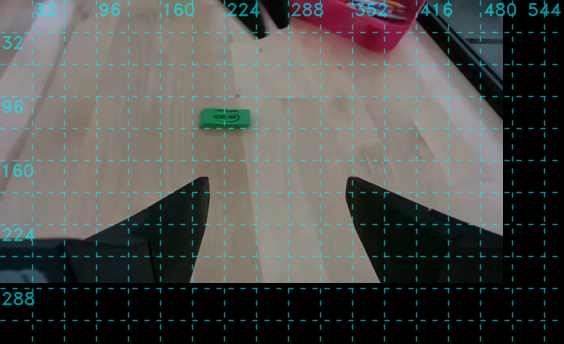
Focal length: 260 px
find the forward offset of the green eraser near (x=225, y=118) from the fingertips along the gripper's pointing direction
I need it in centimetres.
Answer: 14.0 cm
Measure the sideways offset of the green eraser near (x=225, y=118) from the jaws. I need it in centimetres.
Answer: Left 3.6 cm
